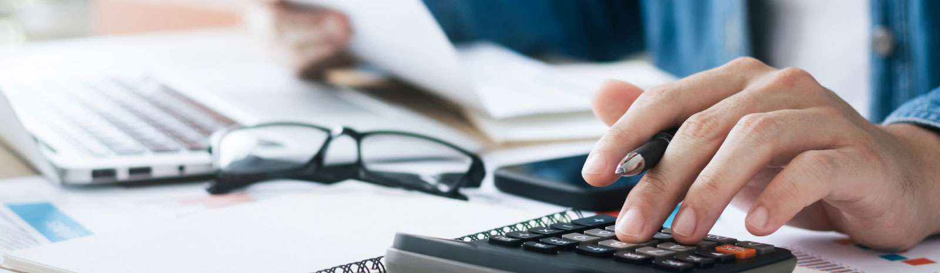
Out of the eyeglasses and the pen near (x=645, y=155), the one further from the camera is the eyeglasses.
The estimated length of the eyeglasses is 6 inches.
Lengthwise, the eyeglass frame comes in at around 5 inches.
Of the black smartphone near (x=563, y=185) and the laptop keyboard, the one farther from the camera is the laptop keyboard.
